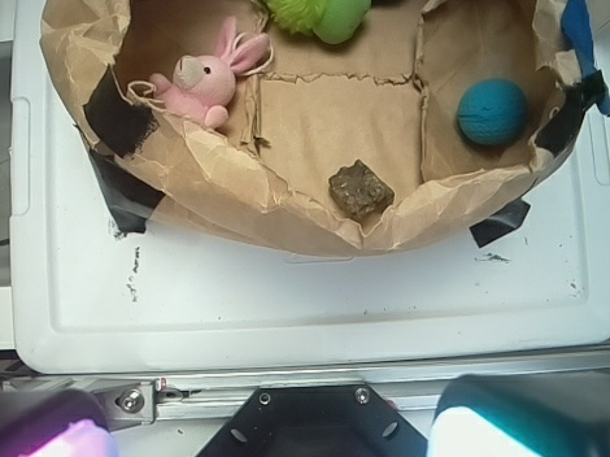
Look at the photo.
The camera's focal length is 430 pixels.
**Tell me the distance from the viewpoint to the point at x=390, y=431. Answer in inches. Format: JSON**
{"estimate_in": 9.8}

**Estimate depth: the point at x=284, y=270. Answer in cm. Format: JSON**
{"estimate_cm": 28.1}

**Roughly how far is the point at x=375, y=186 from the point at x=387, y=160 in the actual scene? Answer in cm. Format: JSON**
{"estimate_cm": 3.6}

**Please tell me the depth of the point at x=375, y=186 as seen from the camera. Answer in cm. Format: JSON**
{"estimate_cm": 26.4}

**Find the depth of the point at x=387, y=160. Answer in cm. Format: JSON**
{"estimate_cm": 29.3}

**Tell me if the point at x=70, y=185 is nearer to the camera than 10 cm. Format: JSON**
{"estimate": false}

